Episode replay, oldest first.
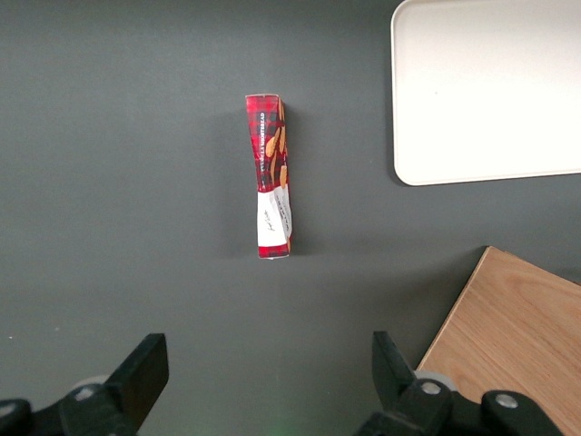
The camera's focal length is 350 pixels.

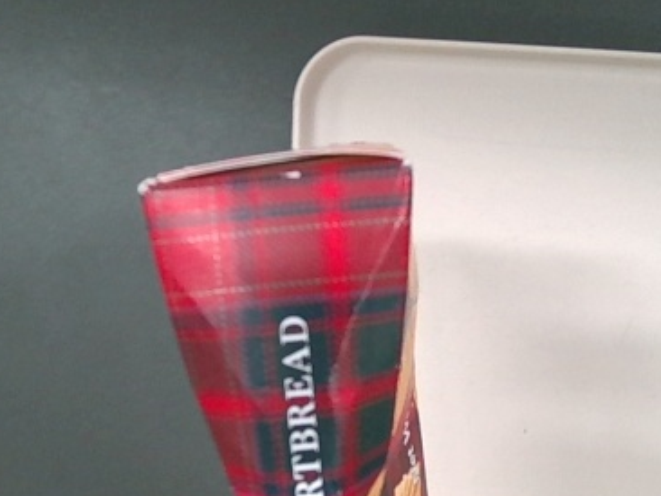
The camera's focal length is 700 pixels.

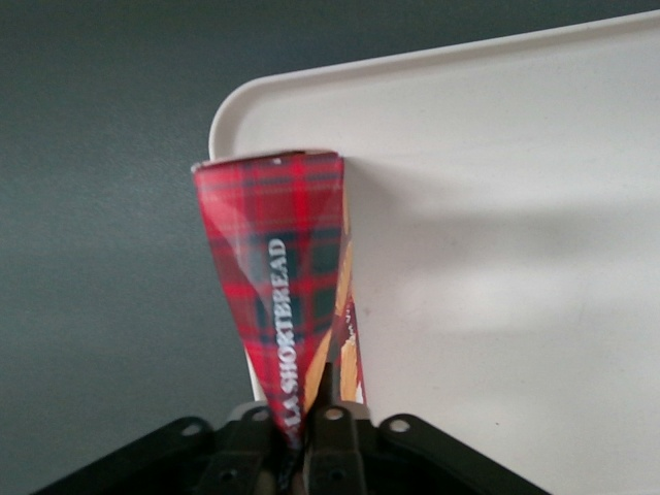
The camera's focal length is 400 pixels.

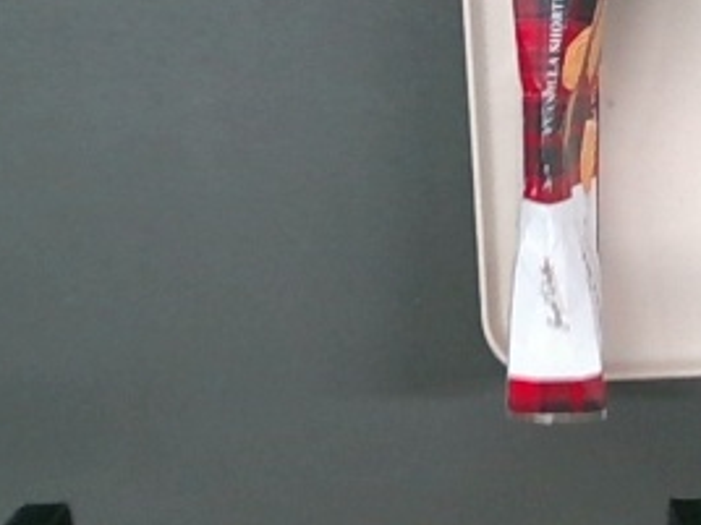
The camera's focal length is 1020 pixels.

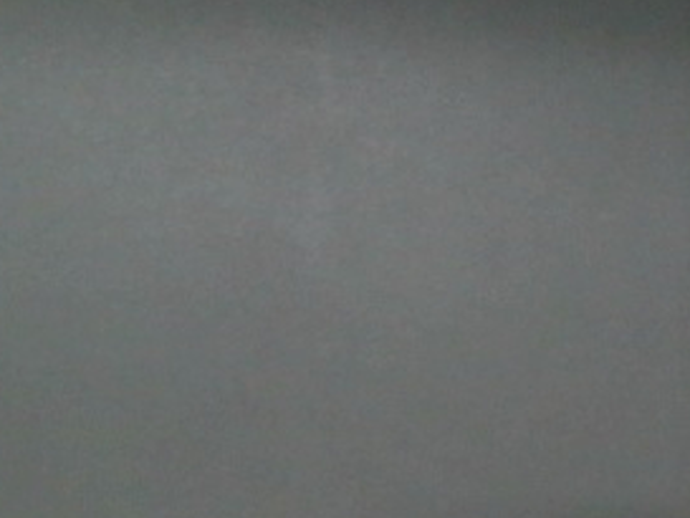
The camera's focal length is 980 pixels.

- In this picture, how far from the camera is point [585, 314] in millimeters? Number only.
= 544
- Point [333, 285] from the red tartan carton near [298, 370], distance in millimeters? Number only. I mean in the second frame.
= 13
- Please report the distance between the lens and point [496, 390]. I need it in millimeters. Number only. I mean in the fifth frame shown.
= 552
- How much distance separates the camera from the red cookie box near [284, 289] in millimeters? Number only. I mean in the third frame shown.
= 104
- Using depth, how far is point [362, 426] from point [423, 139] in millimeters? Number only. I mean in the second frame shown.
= 282
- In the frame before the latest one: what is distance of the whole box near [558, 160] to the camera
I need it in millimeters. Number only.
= 387
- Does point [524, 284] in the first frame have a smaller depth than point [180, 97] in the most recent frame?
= yes
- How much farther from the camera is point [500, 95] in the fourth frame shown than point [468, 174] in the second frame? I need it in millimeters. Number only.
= 114
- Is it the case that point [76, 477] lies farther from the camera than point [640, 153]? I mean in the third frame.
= no
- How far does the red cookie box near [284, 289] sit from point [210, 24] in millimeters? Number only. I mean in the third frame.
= 170
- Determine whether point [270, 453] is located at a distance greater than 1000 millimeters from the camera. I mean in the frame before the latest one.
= no
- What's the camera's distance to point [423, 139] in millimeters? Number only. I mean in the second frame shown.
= 371
